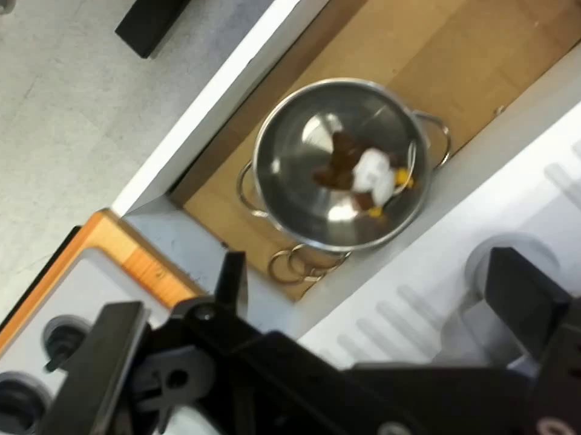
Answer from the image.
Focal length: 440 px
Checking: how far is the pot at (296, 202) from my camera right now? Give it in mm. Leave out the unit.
334
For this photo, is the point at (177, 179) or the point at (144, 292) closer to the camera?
point at (144, 292)
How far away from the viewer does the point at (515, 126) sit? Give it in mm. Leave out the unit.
285
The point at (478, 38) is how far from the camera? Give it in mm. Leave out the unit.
318
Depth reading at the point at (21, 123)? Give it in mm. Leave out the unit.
950
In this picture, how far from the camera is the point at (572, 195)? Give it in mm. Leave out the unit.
245
